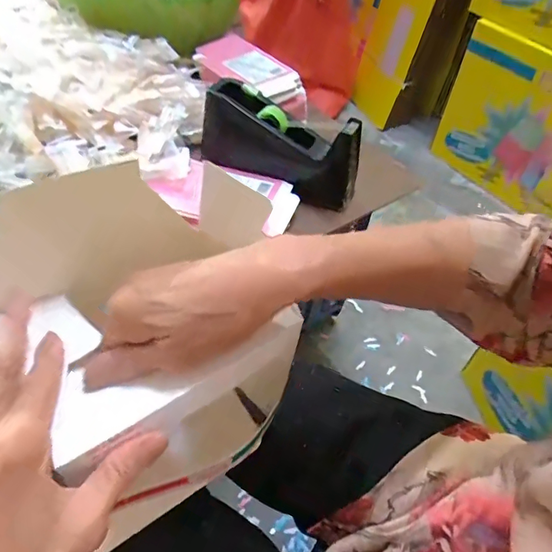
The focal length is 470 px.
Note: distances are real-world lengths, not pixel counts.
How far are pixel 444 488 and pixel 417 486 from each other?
21 mm

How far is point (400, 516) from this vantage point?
15.04 inches

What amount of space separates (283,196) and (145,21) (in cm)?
35.1

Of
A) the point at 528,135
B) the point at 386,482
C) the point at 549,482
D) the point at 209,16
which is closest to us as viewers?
the point at 549,482

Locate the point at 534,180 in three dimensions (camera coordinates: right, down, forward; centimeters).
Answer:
(74.6, -27.5, 135.2)

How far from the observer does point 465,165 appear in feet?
4.477

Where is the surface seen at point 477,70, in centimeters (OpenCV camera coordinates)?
(48.1, -49.0, 111.7)

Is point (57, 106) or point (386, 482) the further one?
point (57, 106)

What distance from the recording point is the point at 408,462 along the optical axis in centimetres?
41.3

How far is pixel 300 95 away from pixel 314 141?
132 mm

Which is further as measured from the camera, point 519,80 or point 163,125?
point 519,80

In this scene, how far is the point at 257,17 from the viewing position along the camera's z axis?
54.87 inches

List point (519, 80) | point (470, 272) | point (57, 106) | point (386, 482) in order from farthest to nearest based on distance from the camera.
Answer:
point (519, 80), point (57, 106), point (386, 482), point (470, 272)

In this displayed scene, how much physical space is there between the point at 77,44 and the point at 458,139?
1023 mm

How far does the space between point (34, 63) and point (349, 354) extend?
708mm

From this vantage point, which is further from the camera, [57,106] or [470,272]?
[57,106]

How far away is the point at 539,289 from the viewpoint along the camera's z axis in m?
0.326

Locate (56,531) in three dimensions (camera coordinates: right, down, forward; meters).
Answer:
(-0.103, 0.120, 0.219)

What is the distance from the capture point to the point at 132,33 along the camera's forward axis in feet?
2.251

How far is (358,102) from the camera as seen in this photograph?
4.844ft

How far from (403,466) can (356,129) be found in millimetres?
366

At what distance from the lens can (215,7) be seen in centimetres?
71.9

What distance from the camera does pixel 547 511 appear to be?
268 millimetres
